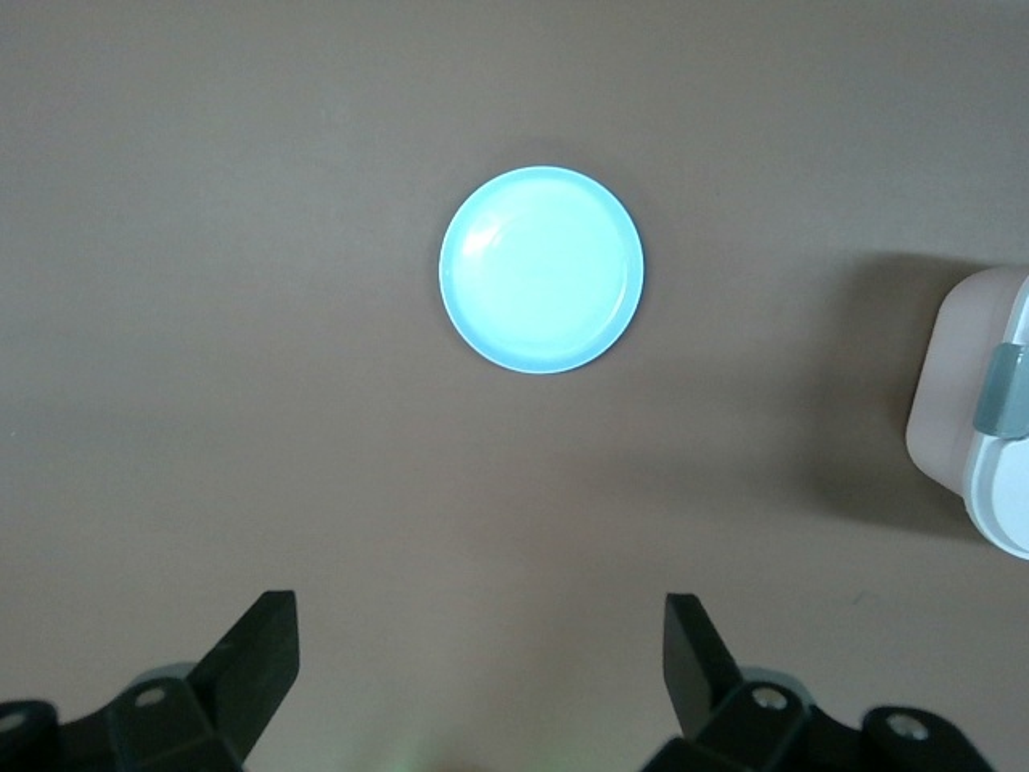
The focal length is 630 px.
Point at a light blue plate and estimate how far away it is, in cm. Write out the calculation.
Location: (541, 258)
Edges: (439, 270), (643, 270)
Size in the image = 643 - 439 = 204 px
True size ≈ 18.6 cm
Depth = focal length * true size / size in the image = 630 * 18.6 / 204 = 57.4 cm
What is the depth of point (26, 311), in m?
0.619
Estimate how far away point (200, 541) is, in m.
0.651
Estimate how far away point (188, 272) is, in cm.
60.4
